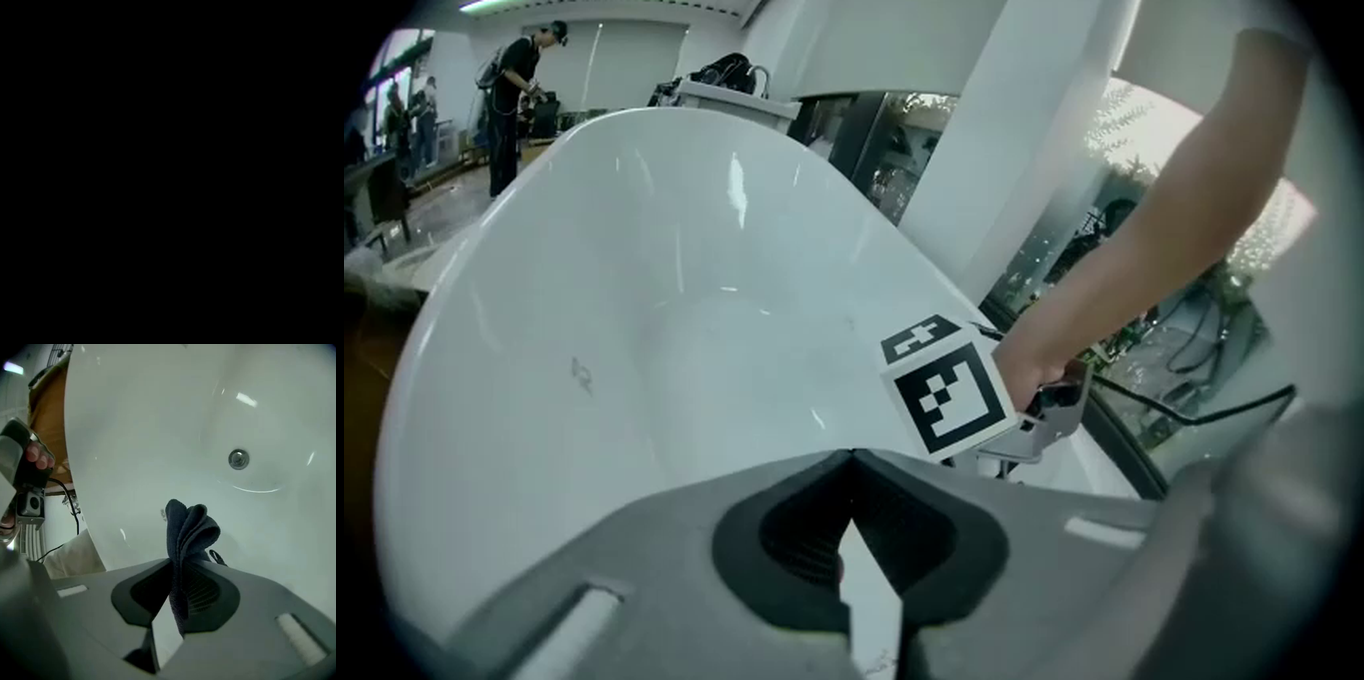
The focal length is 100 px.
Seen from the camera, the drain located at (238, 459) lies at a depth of 247 mm.
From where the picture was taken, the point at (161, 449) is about 285 mm away.
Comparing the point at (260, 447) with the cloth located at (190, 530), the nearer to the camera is the cloth located at (190, 530).
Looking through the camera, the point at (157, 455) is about 289 mm away.
